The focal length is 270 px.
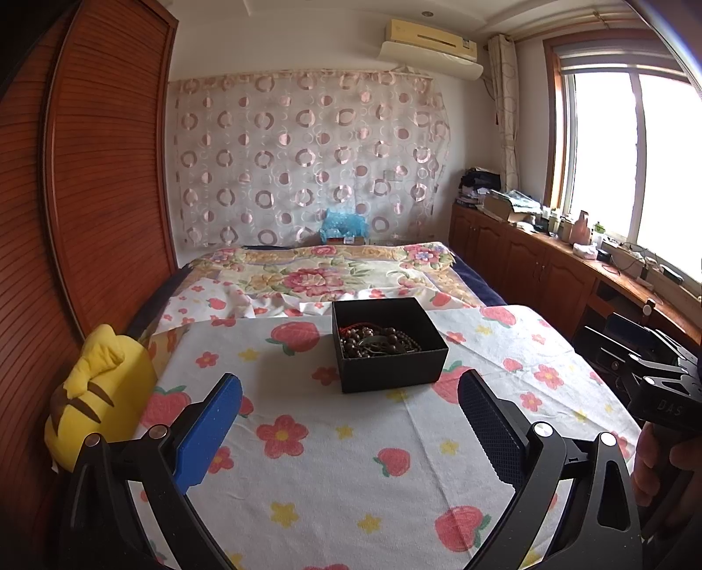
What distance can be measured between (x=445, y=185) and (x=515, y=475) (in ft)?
8.005

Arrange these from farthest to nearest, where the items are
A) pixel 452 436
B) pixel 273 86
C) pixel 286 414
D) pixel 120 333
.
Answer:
pixel 273 86 → pixel 120 333 → pixel 286 414 → pixel 452 436

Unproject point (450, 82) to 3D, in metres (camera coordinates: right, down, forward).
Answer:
(0.864, -1.878, 1.662)

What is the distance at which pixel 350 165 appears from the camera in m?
1.964

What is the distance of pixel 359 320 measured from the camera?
41.0cm

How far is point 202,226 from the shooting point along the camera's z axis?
194.8 cm

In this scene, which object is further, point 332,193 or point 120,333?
point 332,193

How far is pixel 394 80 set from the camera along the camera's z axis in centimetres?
162.0

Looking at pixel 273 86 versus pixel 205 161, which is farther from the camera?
pixel 205 161

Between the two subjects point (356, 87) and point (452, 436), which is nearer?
point (452, 436)

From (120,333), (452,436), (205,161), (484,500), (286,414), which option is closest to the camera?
(484,500)

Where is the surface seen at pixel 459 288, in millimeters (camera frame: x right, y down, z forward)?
(502, -45, 1184)

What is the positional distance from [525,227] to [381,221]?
1.173 meters

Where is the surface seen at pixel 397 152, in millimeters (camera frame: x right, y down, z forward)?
(379, -1180, 1933)

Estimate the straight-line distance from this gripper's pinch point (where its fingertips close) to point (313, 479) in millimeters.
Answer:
163

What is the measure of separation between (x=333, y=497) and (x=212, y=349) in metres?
0.279

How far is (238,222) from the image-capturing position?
200.3 cm

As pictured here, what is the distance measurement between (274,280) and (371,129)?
1.491m

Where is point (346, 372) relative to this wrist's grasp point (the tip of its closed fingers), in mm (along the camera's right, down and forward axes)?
(-4, 47, 162)

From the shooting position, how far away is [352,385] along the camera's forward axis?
306mm

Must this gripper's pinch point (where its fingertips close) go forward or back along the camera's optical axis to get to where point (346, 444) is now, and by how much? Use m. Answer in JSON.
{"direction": "forward", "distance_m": 0.120}

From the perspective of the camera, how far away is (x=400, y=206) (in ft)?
7.046

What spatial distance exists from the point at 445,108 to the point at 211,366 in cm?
246.2

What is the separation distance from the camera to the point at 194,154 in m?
1.651

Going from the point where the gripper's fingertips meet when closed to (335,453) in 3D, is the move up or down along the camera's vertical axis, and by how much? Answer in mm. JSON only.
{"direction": "down", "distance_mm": 122}

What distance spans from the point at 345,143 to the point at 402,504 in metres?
2.183

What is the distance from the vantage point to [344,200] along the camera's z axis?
2.106 meters
